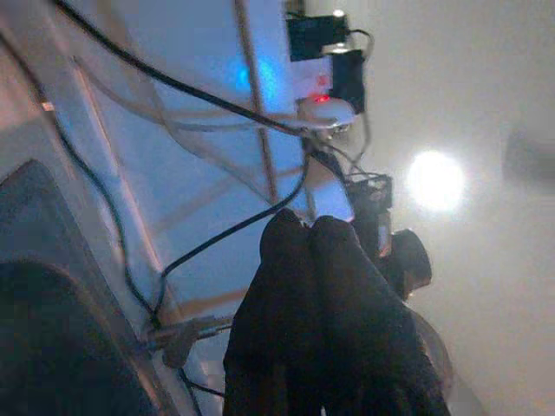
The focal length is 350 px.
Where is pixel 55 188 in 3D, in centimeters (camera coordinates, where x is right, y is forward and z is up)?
(-19.7, 30.5, 1.9)

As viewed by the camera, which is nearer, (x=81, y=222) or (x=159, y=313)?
(x=81, y=222)

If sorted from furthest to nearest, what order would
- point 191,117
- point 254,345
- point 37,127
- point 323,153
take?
point 323,153, point 191,117, point 37,127, point 254,345

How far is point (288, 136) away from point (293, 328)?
344mm

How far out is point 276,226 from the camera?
0.09 m

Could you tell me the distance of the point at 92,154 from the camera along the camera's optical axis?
0.36m

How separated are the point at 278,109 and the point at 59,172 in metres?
0.22

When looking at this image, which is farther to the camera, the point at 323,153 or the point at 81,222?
the point at 323,153

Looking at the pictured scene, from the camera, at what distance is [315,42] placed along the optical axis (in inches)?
15.61

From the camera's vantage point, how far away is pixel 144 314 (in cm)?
44.0

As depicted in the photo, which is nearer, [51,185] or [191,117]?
[51,185]

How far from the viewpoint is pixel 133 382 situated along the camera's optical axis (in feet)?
1.35

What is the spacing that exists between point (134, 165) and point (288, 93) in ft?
0.60

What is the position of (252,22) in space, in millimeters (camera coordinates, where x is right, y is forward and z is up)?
(-26, 322, 174)

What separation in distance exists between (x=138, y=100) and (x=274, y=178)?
166 millimetres

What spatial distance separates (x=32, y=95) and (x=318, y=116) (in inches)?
10.57

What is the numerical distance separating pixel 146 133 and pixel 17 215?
0.15m

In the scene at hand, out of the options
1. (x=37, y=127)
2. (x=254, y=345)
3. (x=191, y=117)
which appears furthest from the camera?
(x=191, y=117)

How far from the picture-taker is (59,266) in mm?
295

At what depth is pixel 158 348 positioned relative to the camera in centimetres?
43.6

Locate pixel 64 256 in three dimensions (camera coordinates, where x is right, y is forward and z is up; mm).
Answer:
(-187, 302, -40)

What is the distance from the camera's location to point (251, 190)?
415 millimetres

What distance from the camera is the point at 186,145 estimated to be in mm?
378
